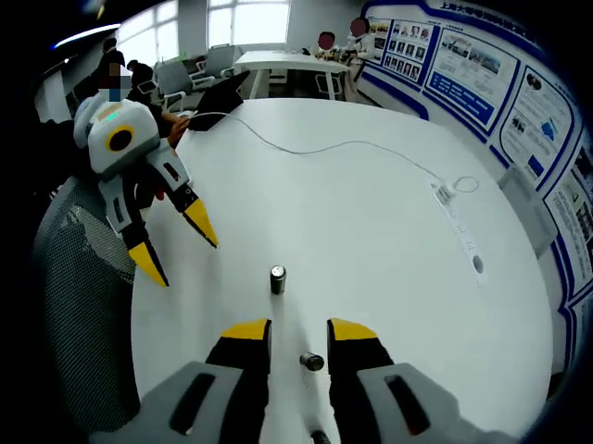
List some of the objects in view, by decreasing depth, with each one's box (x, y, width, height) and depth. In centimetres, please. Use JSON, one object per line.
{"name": "black laptop", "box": [188, 70, 62, 61], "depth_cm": 43.9}
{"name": "white table", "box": [132, 99, 420, 344], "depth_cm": 28.1}
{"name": "metal cylinder", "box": [270, 265, 16, 30], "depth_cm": 17.7}
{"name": "metal cylinder", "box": [299, 352, 25, 19], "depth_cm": 13.3}

